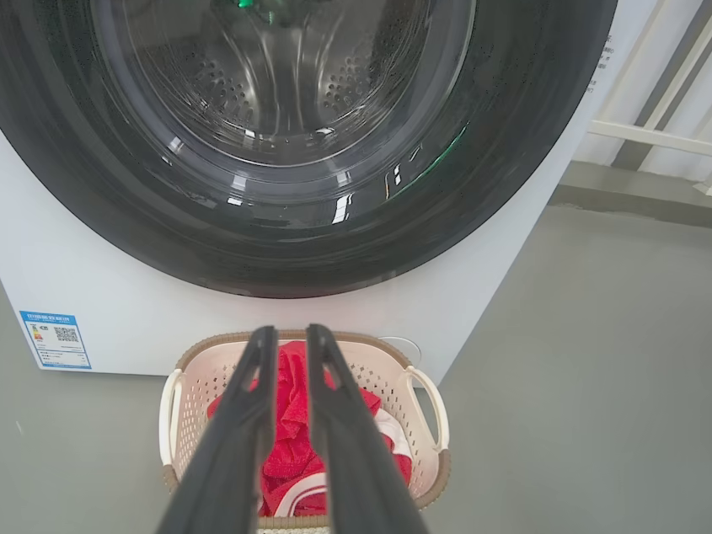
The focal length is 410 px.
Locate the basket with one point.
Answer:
(425, 397)

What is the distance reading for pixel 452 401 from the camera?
658 mm

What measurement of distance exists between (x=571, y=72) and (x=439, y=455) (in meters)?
0.364

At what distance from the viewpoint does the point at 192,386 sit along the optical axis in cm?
45.5

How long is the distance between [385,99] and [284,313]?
10.46 inches

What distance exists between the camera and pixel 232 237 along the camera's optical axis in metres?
0.394

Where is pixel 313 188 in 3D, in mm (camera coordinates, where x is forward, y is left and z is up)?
(422, 44, 81)

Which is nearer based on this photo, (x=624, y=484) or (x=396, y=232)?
(x=396, y=232)

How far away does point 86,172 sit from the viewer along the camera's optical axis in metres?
0.328

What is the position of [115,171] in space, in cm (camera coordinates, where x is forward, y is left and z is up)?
(33.5, 21.2, 8.5)

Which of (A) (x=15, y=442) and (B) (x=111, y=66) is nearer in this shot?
(B) (x=111, y=66)

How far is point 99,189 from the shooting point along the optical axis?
1.110 feet

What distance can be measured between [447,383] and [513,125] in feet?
1.433

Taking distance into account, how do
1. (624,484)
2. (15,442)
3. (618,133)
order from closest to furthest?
(15,442) < (624,484) < (618,133)

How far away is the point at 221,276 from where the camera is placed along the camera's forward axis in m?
0.415

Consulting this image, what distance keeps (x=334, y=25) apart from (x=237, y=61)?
0.091m

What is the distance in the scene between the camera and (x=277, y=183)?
16.41 inches

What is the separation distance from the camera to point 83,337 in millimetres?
481
